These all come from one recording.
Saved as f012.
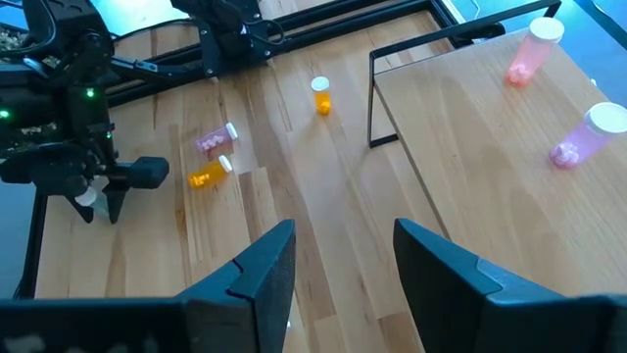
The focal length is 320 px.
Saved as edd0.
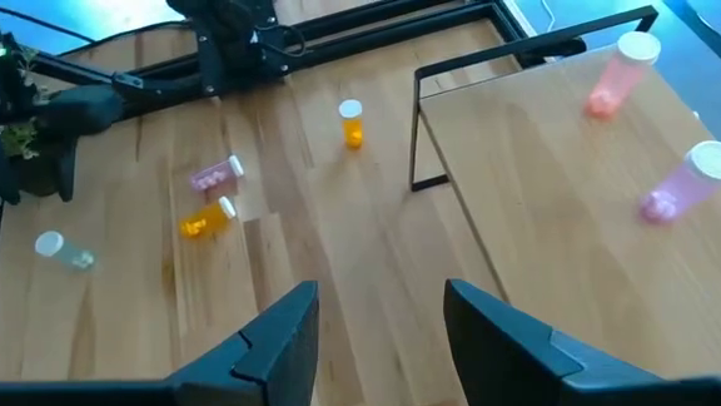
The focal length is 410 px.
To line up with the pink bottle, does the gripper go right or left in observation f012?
right

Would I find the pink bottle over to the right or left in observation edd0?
right

